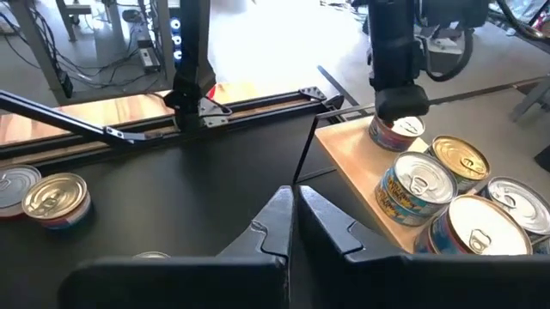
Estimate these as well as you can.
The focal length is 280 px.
the surface at (249, 55) further from lens than the surface at (292, 18)
nope
How much distance separates the camera from the surface at (517, 129)? Answer in meters.
about 2.41 m
Okay, the surface at (486, 68) versus the surface at (310, 135): which one's closer to the camera?
the surface at (310, 135)
Between the surface at (310, 135) and the surface at (471, 96), what's the distance? Answer in meters.
about 2.90 m
What's the depth to the surface at (471, 96)? Answer in meters.
about 2.67 m
